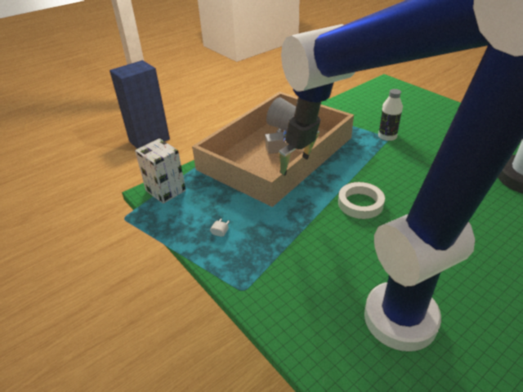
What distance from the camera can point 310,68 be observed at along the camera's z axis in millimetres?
713

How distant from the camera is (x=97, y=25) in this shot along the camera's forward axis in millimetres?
4048

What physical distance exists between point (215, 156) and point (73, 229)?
110.4 cm

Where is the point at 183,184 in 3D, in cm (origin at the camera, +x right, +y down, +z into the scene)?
(-19.5, -3.0, 106.2)

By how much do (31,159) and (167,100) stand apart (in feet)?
2.987

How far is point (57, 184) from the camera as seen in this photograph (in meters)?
2.132

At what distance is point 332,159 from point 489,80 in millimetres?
748

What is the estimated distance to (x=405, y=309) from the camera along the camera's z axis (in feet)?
2.266

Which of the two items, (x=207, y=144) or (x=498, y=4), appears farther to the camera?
(x=207, y=144)

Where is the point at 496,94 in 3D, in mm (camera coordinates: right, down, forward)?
(228, -99, 413)

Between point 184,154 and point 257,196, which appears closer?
point 257,196

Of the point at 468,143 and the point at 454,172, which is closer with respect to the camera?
the point at 468,143

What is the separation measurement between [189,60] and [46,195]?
1.692 metres

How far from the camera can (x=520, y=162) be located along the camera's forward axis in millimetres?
1016

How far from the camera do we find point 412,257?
1.931 ft

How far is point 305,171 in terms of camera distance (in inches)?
42.75

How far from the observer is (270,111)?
3.812 feet

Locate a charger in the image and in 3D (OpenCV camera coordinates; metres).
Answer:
(219, 228), at (-0.093, 0.071, 0.936)
